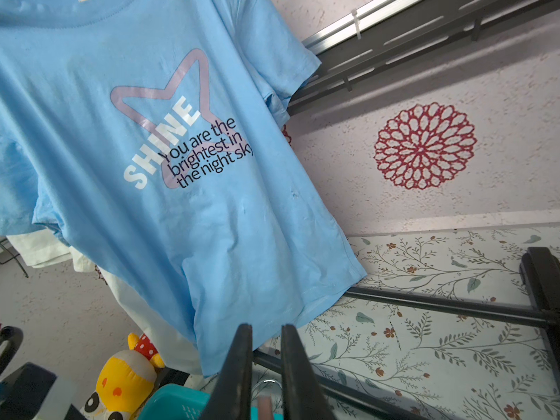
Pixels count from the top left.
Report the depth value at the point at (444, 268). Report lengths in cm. 44.7
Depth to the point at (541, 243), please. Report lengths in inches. 16.3
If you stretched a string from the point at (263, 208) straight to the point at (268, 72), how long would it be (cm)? 19.4
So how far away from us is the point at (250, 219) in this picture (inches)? 15.3
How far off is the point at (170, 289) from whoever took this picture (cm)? 36.9
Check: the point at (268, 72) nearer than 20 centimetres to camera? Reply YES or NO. NO
